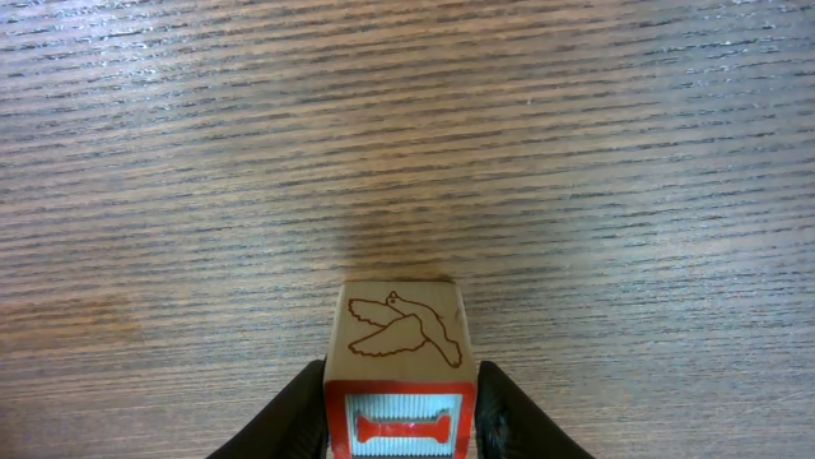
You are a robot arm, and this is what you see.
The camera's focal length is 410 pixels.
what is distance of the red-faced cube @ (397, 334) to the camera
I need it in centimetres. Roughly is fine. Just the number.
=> 9
